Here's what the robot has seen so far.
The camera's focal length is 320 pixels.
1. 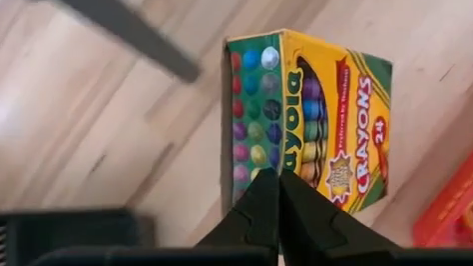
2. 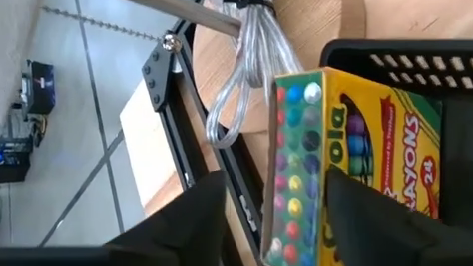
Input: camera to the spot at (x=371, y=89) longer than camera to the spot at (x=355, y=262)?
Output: Yep
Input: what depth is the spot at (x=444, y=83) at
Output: 5.8 inches
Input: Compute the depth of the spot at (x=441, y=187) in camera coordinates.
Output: 6.5 inches
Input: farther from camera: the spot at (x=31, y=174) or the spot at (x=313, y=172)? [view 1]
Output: The spot at (x=31, y=174)
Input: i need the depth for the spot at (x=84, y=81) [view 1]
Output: 10.2 inches
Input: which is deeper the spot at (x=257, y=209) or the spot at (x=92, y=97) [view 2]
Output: The spot at (x=92, y=97)
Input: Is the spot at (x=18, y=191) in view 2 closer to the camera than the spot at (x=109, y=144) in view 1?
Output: Nope
